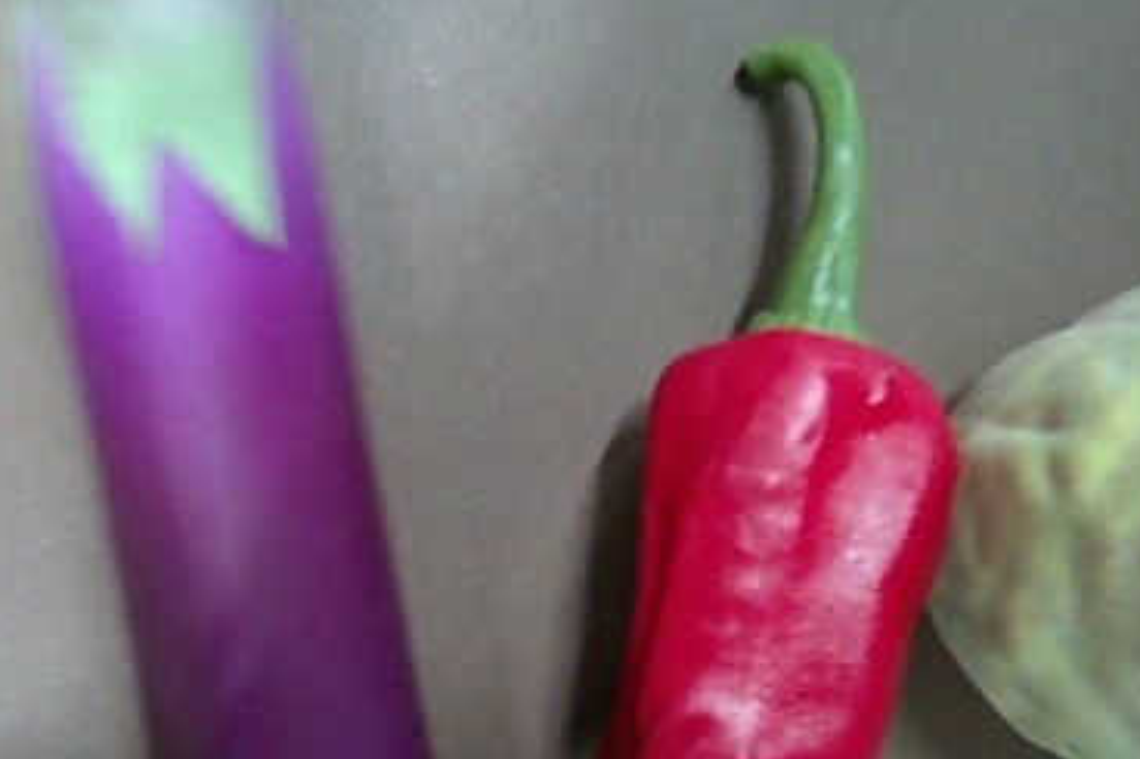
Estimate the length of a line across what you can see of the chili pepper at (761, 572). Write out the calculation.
Physical size ≈ 3.7 cm
Opposite edges: (641, 548), (920, 605)
Apparent size = √((920 − 641)² + (605 − 548)²) = 285 px
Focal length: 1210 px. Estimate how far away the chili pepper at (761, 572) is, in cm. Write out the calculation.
Distance = focal length × physical size ÷ apparent size = 1210 × 3.7 ÷ 285 = 15.7 cm
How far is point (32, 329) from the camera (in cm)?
18.2
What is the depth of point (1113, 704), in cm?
14.9
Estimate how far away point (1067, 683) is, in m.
0.154
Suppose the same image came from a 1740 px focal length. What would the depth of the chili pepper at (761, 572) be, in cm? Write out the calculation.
Distance = focal length × physical size ÷ apparent size = 1740 × 3.7 ÷ 285 = 22.6 cm
